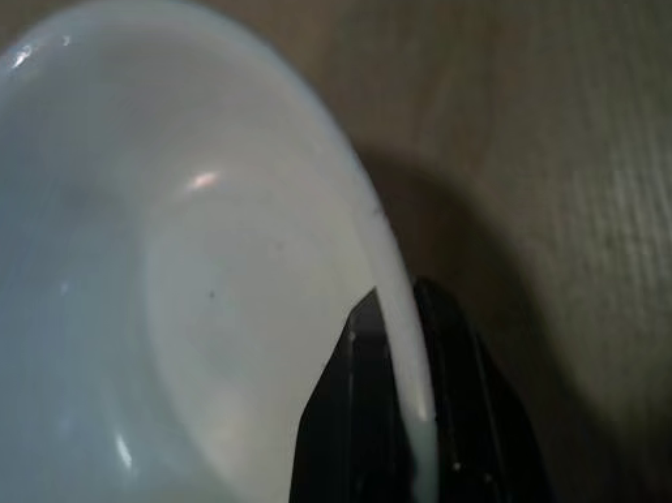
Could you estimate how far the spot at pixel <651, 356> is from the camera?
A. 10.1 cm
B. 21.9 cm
A. 10.1 cm
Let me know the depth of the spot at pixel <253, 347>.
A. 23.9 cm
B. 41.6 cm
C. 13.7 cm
C. 13.7 cm
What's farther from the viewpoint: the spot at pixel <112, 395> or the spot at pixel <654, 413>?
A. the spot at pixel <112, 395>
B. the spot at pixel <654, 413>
A. the spot at pixel <112, 395>
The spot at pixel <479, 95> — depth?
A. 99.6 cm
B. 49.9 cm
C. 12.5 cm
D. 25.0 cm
C. 12.5 cm
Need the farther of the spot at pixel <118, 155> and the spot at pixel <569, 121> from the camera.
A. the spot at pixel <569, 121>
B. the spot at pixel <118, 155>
B. the spot at pixel <118, 155>
